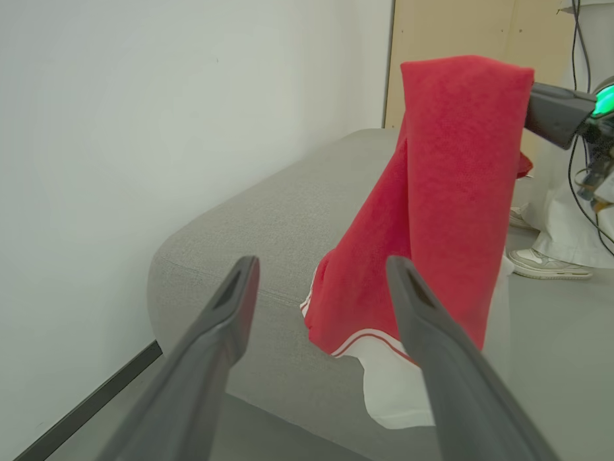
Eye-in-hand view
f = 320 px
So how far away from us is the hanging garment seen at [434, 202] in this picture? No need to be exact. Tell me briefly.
Looks like 200 millimetres.

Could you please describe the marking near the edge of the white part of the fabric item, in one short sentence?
A thin red stripe runs along the white part, close to where it meets the red.

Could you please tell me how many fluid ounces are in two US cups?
16 fluid ounces

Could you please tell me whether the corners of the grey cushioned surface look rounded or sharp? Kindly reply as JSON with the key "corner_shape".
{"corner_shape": "rounded"}

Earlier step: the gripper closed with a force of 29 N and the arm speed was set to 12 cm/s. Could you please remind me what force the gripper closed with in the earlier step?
29 N

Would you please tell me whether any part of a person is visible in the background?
Yes, in part.

